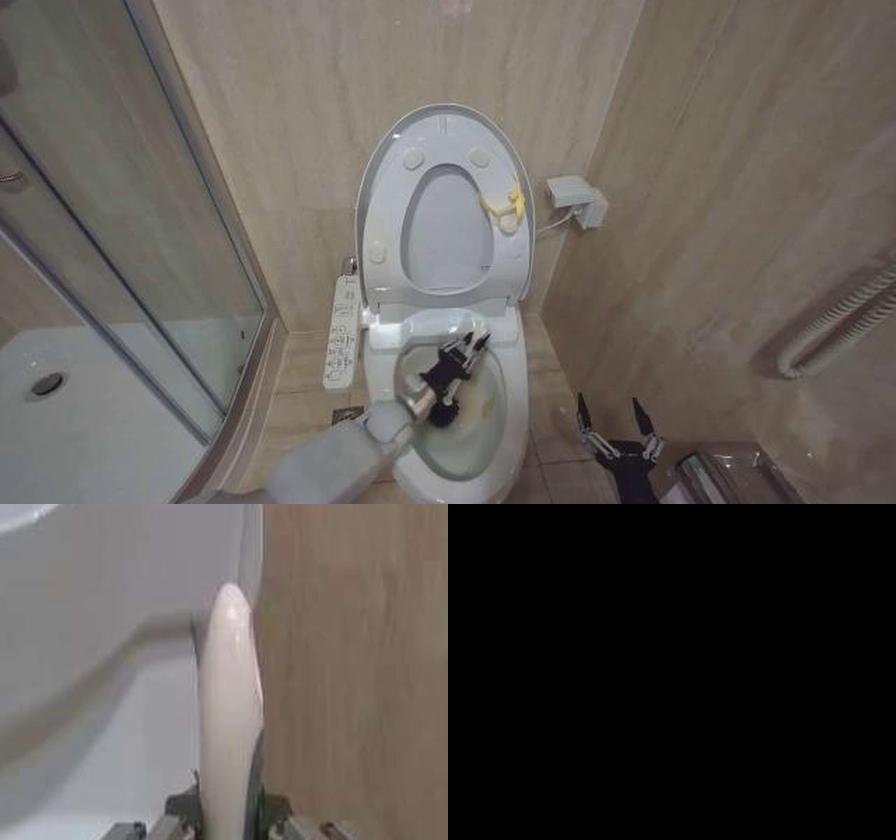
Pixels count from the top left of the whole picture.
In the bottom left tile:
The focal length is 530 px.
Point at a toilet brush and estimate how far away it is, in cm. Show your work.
Position in the image: (229, 689)
Edges: (201, 727), (264, 726)
Size in the image = √((264 − 201)² + (727 − 726)²) = 63 px
Actual size ≈ 2.2 cm
Distance = focal length × actual size / size in the image = 530 × 2.2 / 63 = 18.5 cm
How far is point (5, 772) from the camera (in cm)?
22.3
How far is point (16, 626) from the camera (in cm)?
20.6
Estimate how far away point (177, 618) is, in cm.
28.2
